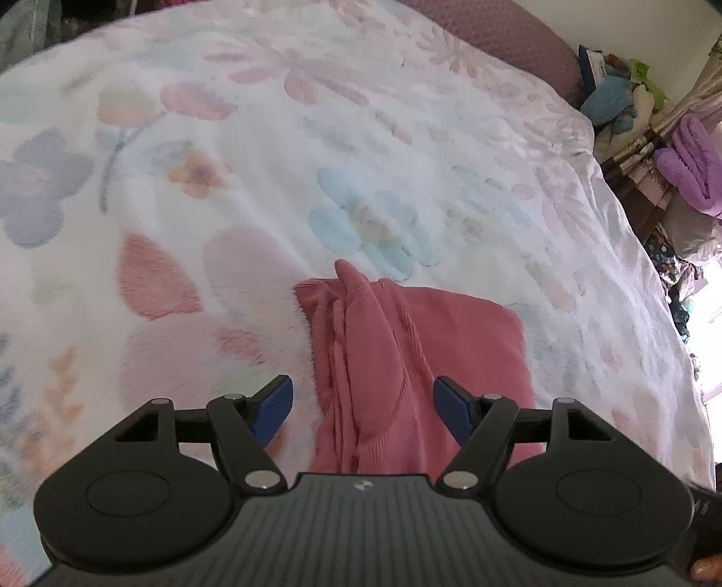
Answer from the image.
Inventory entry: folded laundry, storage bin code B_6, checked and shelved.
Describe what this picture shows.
A black gripper with blue pads is held over a folded pink ribbed cloth item on a bed with a white floral cover.
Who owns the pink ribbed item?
The photo can't tell me that.
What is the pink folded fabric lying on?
The floral bed cover.
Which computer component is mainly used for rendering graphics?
The GPU, or graphics card.
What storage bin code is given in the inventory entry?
B_6
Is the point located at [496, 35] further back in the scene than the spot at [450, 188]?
yes
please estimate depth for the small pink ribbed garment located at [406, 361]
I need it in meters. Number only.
0.223
